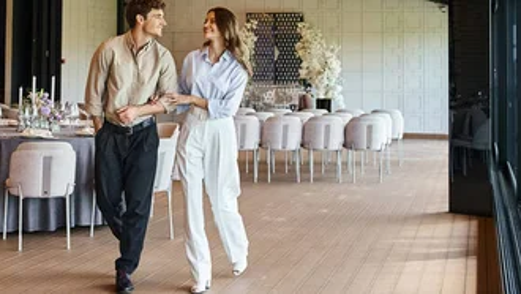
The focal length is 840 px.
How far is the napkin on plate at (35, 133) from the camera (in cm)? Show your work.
Edges: (21, 131), (52, 134)
True size ≈ 24.1 cm
Size in the image = √((52 - 21)² + (134 - 131)²) = 31 px
Distance from the camera = focal length · true size / size in the image = 840 · 24.1 / 31 = 653.0 cm
